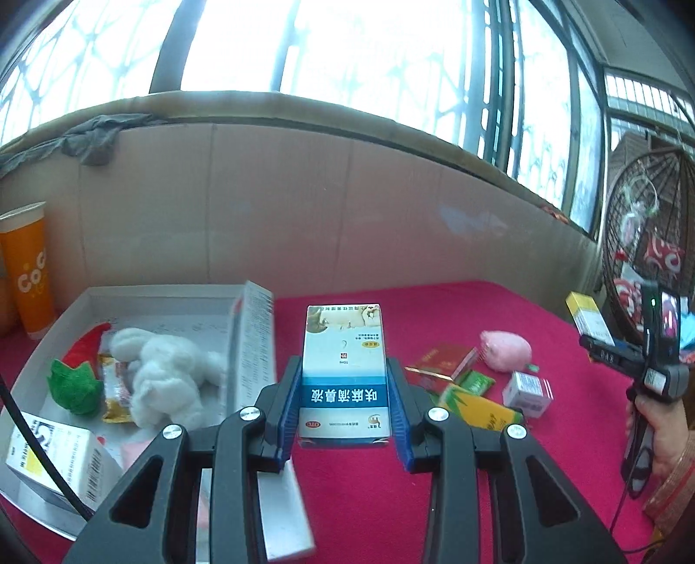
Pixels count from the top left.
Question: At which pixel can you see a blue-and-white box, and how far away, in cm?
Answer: (345, 373), 11.0 cm

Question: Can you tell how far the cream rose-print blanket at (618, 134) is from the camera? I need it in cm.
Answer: No cream rose-print blanket in view, so I can't say.

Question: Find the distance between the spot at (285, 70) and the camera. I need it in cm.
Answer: Approx. 37.7 cm

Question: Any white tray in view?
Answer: Yes

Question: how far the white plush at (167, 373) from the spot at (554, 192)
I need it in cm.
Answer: Approx. 174.2 cm

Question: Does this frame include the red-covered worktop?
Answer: Yes

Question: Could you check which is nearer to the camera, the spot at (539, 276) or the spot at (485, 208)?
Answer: The spot at (485, 208)

